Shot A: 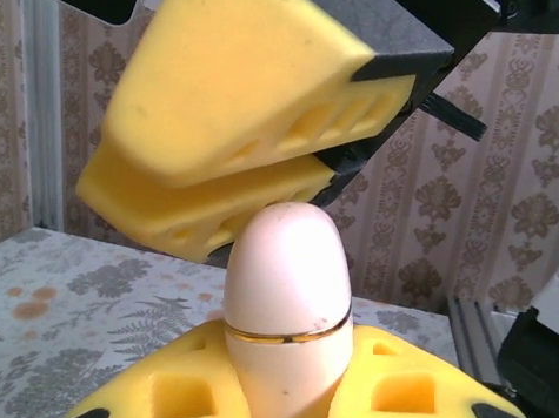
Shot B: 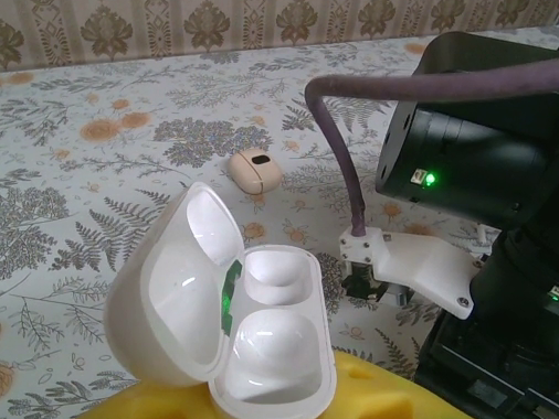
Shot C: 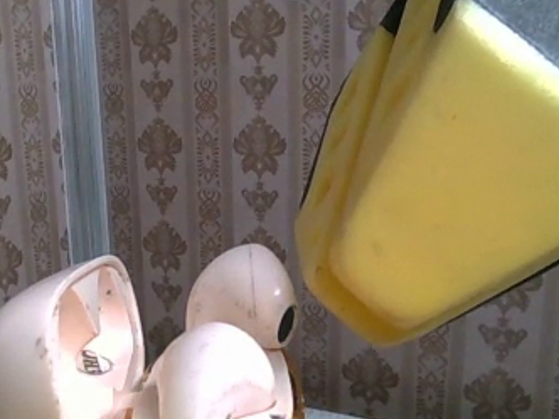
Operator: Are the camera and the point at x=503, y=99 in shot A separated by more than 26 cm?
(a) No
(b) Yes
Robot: (b) Yes
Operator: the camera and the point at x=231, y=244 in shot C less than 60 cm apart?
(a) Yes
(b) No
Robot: (b) No
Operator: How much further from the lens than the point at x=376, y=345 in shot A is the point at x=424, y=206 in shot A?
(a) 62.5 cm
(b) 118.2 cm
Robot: (a) 62.5 cm
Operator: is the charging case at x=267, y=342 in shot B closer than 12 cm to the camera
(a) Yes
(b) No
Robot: (a) Yes
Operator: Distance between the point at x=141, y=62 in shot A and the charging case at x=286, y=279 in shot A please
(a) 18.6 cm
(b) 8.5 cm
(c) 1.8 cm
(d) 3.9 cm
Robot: (d) 3.9 cm
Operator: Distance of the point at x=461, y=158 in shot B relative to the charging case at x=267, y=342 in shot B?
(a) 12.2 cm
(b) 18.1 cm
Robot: (a) 12.2 cm
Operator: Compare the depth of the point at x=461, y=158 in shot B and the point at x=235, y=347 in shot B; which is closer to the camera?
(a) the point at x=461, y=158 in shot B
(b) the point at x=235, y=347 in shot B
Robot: (b) the point at x=235, y=347 in shot B
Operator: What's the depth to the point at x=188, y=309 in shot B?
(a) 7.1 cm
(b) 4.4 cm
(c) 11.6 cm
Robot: (a) 7.1 cm
